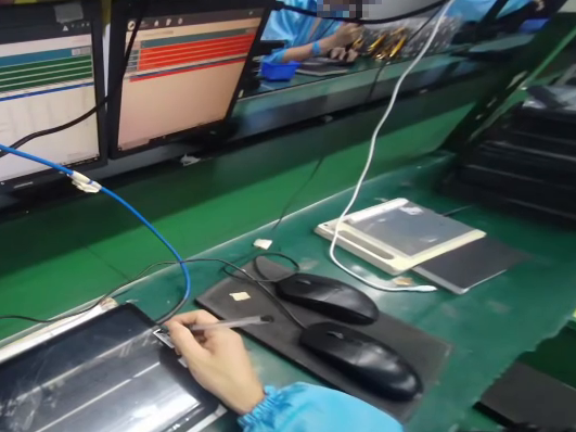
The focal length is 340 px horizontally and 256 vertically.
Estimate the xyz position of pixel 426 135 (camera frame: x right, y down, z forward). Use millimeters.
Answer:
(298, -252, 1207)

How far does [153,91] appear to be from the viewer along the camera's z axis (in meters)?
0.658

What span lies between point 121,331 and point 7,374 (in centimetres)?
14.3

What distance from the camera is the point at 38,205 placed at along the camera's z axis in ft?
1.745

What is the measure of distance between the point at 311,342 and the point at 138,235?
1.026 ft

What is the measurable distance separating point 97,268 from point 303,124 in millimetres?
892

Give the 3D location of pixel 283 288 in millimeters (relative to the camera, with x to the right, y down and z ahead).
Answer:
(0, 122, 486)

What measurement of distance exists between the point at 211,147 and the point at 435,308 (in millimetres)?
623

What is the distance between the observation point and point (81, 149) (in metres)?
0.574

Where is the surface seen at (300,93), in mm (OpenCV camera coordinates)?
(25, -798, 2127)

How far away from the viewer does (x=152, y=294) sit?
418mm

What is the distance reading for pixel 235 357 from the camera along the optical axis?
1.014ft

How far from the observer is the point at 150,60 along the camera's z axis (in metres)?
0.617

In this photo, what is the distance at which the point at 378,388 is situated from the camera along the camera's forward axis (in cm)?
40.6

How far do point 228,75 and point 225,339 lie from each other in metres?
0.749

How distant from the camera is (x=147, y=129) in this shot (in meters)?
0.713

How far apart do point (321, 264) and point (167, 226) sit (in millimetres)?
247

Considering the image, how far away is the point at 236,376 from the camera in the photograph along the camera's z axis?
0.977 ft
